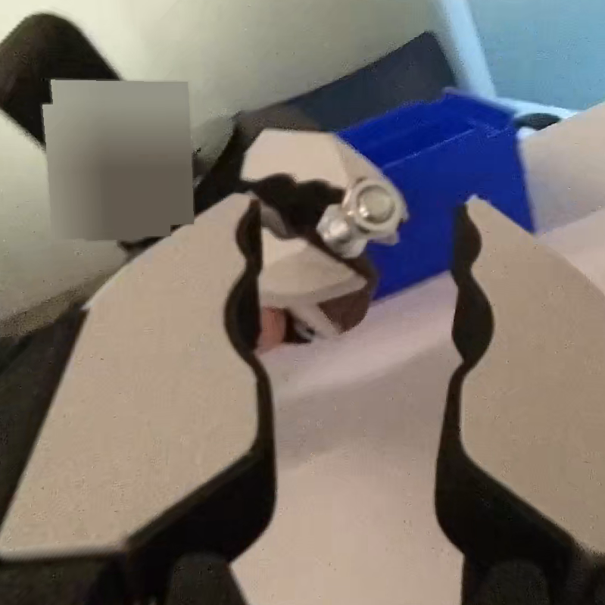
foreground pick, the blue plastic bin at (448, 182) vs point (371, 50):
blue plastic bin at (448, 182)
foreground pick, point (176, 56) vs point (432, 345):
point (432, 345)
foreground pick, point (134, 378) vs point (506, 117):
point (134, 378)
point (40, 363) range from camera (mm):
86
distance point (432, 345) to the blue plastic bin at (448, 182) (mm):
123
